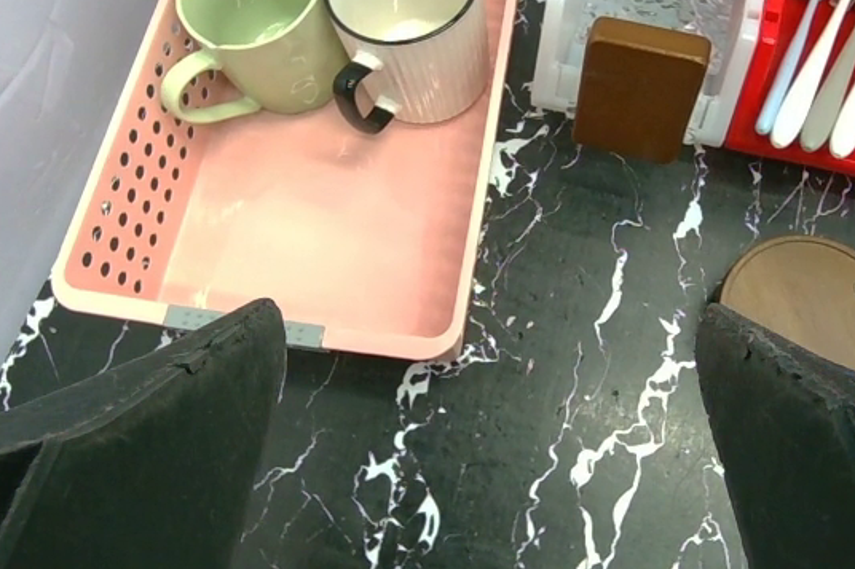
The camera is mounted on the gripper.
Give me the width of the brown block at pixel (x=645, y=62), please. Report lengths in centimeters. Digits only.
5.8
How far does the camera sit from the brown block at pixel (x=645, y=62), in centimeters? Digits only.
33.6
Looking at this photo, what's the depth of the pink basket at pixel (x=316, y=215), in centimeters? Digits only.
43.5
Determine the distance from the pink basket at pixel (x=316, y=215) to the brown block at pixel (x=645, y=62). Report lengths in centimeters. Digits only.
22.3
